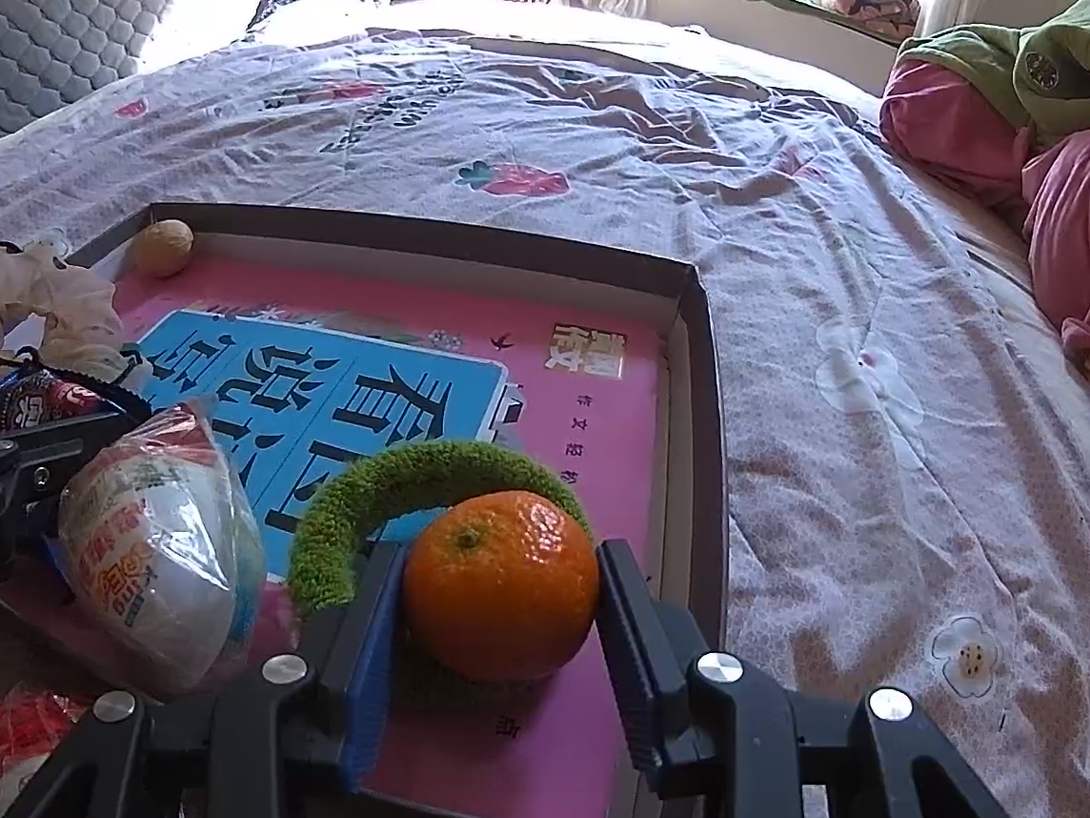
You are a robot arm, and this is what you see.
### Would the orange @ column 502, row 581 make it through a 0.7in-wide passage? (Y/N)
N.

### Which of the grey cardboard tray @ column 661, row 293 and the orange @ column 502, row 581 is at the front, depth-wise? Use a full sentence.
Of the grey cardboard tray @ column 661, row 293 and the orange @ column 502, row 581, the shallower in depth is the orange.

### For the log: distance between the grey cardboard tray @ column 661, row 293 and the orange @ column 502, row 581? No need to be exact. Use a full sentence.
As the crow flies, the grey cardboard tray @ column 661, row 293 to the orange @ column 502, row 581 is 19cm.

